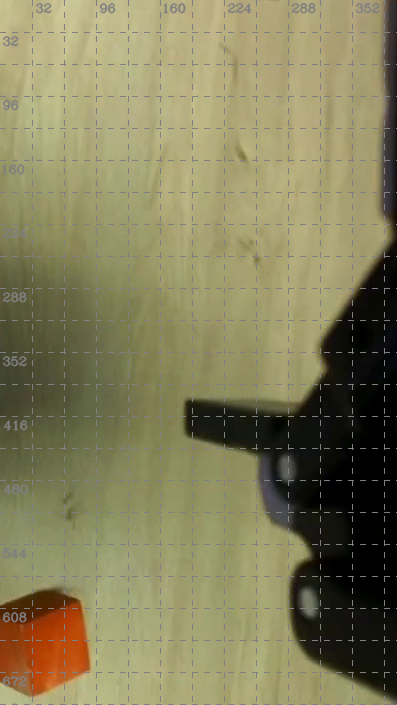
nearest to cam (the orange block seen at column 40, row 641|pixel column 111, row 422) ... The orange block seen at column 40, row 641
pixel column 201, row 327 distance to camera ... 21 inches
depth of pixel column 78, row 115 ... 19 inches
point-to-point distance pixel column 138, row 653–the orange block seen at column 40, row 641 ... 4 inches
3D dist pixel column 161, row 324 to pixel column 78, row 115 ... 6 inches
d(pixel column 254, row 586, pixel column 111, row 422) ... 7 inches
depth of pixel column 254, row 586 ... 22 inches
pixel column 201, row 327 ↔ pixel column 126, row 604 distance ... 8 inches
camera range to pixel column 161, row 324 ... 20 inches
